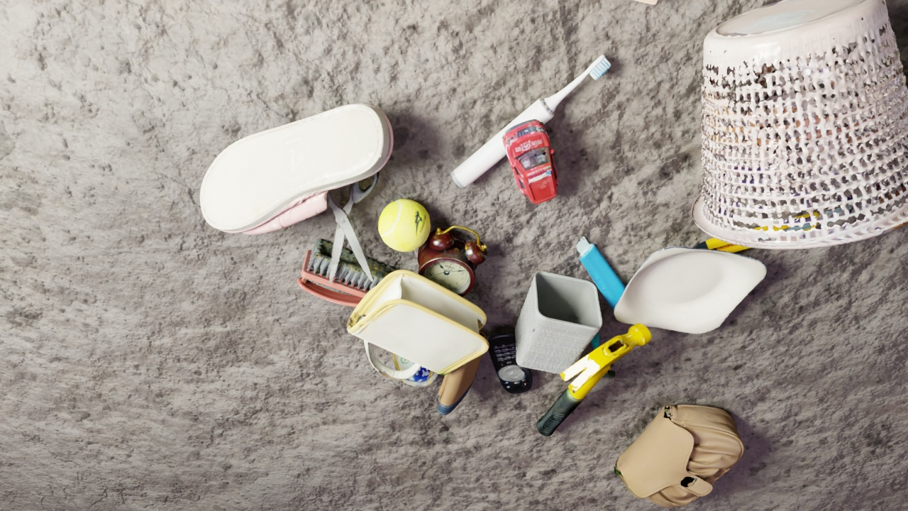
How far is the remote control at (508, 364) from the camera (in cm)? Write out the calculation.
Edges: (497, 334), (522, 392)
True size parallel to the image plane ≈ 9.6 cm
Apparent size = sqrt((522 - 497)^2 + (392 - 334)^2) = 63 px
Focal length ≈ 650 px
Distance = focal length * true size / apparent size = 650 * 9.6 / 63 = 99.0 cm
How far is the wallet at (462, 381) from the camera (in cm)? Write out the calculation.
Edges: (475, 358), (447, 414)
True size parallel to the image plane ≈ 9.3 cm
Apparent size = sqrt((475 - 447)^2 + (414 - 358)^2) = 63 px
Distance = focal length * true size / apparent size = 650 * 9.3 / 63 = 96.0 cm
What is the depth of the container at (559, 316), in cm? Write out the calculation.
Edges: (558, 274), (558, 373)
True size parallel to the image plane ≈ 13.8 cm
Apparent size = 373 - 274 = 99 px
Distance = focal length * true size / apparent size = 650 * 13.8 / 99 = 90.6 cm
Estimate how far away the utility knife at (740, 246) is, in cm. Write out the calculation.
Edges: (696, 246), (843, 240)
True size parallel to the image plane ≈ 18.7 cm
Apparent size = sqrt((843 - 696)^2 + (246 - 240)^2) = 147 px
Distance = focal length * true size / apparent size = 650 * 18.7 / 147 = 82.7 cm
